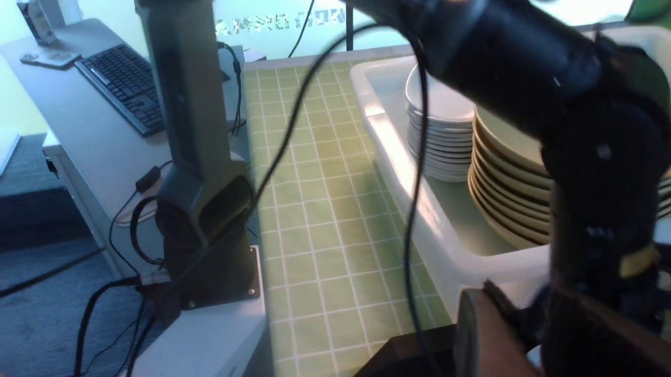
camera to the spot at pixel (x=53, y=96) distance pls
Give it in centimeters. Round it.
116 centimetres
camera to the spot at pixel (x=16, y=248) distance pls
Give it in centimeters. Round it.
154 centimetres
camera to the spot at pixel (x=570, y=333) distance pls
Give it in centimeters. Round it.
10 centimetres
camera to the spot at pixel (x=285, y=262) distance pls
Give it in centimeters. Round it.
59 centimetres
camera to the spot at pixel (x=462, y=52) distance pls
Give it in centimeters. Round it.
26 centimetres
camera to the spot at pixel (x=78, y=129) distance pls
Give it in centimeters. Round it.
105 centimetres
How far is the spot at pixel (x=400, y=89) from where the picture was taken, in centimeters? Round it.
70 centimetres
